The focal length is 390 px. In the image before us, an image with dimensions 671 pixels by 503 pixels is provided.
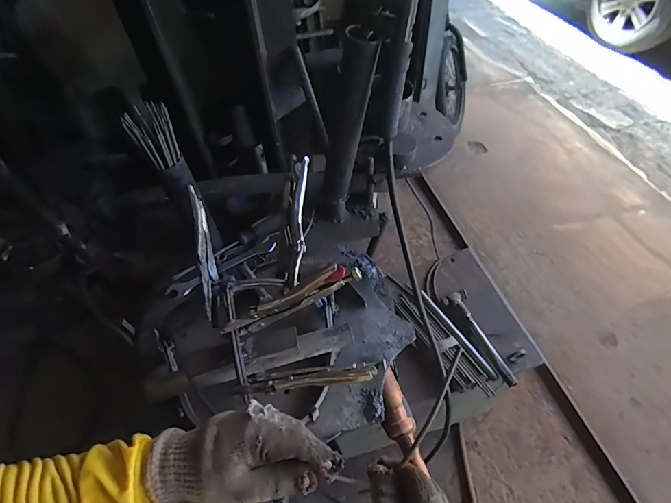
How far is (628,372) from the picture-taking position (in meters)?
1.379

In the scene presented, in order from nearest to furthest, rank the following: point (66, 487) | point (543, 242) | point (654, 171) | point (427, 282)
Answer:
point (66, 487) < point (427, 282) < point (543, 242) < point (654, 171)

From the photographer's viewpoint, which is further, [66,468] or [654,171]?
[654,171]

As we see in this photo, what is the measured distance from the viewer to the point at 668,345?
1.442 metres

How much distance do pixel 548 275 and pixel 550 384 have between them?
49.5 centimetres

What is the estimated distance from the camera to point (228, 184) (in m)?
0.744

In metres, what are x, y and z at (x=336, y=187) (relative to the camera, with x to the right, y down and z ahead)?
(0.000, -0.117, 0.707)

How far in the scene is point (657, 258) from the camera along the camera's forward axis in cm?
174.5

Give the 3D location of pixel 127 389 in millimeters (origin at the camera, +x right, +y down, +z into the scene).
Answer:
(-643, 425, 1149)

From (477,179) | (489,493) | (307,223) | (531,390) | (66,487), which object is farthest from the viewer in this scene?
(477,179)

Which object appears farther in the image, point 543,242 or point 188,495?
point 543,242

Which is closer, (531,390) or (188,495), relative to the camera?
(188,495)

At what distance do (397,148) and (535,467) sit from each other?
43.33 inches

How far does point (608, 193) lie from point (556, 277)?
686mm

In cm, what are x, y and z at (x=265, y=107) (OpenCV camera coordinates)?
(-13.6, -27.8, 73.6)

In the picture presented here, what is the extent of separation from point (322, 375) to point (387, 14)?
455 mm

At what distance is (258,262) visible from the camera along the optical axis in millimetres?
710

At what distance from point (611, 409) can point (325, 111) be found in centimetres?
132.8

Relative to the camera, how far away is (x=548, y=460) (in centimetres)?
121.6

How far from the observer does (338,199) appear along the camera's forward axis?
734 millimetres

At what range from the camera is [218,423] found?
0.353 metres

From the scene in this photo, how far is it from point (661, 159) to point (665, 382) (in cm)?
145.4

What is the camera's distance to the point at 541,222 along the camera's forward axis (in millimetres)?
1826
